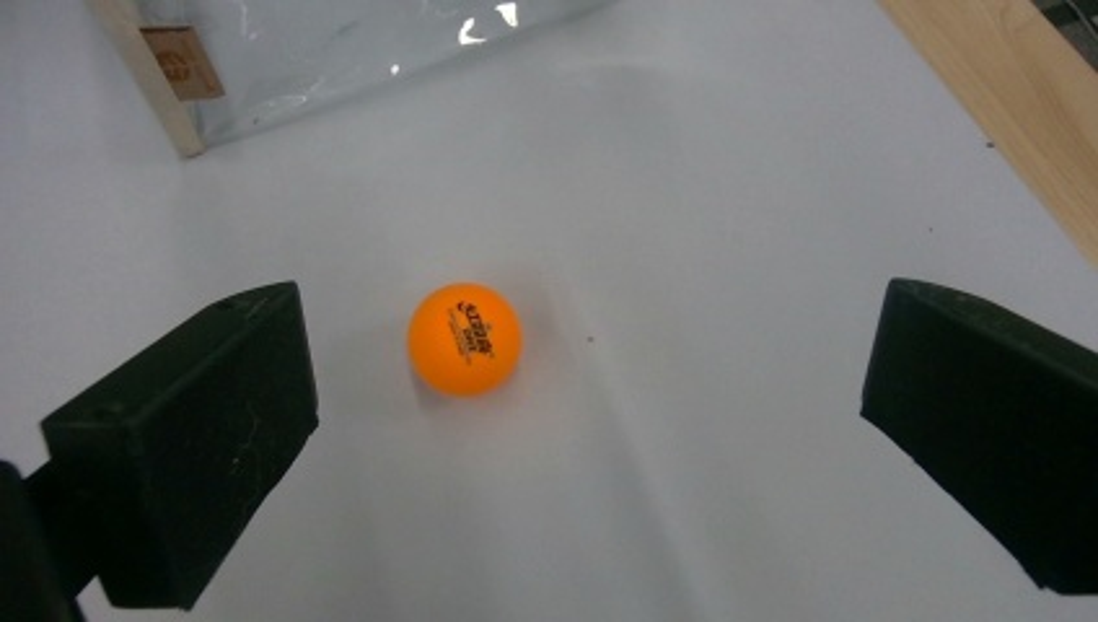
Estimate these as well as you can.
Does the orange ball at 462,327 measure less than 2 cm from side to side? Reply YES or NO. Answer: NO.
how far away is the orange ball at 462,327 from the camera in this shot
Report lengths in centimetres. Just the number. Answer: 18.3
